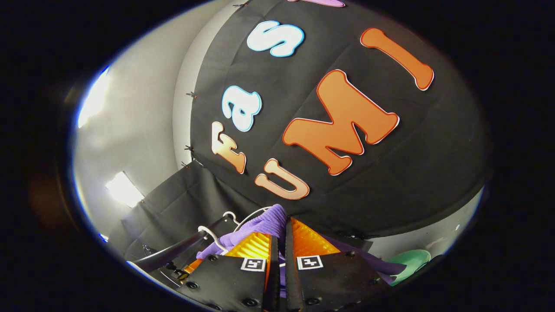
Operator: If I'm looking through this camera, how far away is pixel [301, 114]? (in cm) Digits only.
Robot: 46.2
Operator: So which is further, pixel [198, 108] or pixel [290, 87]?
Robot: pixel [198, 108]
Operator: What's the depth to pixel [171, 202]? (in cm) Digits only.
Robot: 58.2
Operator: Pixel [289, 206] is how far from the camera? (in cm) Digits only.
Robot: 85.6
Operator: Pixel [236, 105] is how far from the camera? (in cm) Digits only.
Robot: 58.7
